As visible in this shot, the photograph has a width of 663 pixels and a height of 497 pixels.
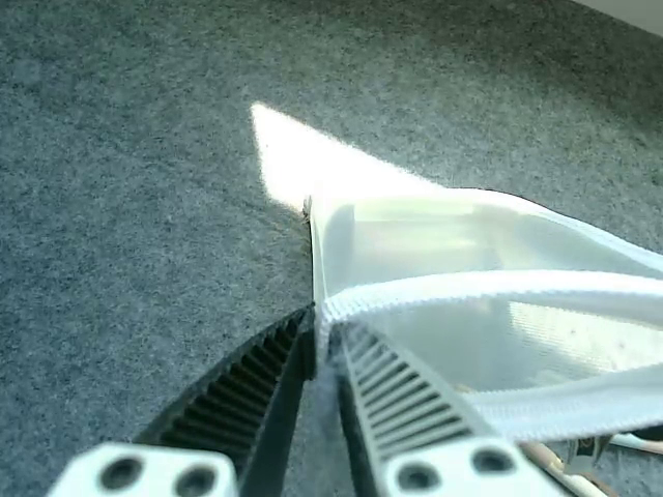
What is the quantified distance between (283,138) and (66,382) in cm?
20.0

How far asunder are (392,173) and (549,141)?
4.79 inches

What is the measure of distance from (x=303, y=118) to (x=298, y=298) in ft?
0.434

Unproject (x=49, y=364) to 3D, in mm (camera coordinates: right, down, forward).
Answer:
(-157, 65, 262)

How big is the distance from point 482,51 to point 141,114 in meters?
0.261

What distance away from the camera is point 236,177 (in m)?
0.313

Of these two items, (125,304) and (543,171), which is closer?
(125,304)

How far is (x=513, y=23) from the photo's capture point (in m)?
0.381

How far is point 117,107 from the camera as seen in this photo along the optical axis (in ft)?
1.068

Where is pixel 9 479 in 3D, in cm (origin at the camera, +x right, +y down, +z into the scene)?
(-16.6, 12.0, 24.0)

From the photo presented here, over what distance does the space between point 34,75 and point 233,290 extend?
21.5 cm

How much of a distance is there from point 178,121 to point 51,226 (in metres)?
0.106

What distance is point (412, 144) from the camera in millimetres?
333

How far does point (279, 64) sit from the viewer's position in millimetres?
350

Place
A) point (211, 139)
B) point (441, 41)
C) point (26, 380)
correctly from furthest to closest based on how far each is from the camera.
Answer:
point (441, 41) → point (211, 139) → point (26, 380)

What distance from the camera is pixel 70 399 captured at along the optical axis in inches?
10.10

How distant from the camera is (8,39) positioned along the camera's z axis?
34.0cm

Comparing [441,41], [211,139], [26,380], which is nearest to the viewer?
[26,380]

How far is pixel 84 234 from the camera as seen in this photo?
29.1cm

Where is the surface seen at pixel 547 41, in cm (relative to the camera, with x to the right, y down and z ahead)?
(17.4, -16.5, 37.7)

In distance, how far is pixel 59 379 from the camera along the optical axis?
26.0 cm

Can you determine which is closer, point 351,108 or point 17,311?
point 17,311

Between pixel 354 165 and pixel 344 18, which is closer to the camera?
pixel 354 165
